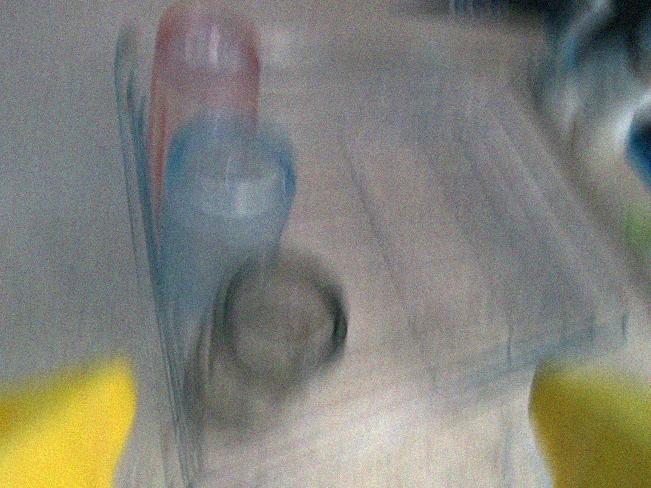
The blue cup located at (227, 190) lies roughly 12.7 cm from the fingertips.
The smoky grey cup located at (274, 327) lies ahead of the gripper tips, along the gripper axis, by 6.9 cm.
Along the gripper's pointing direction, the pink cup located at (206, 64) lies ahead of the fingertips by 17.6 cm.
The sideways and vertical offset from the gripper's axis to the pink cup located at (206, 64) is 7.2 cm left and 6.2 cm up.
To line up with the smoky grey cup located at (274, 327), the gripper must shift left.
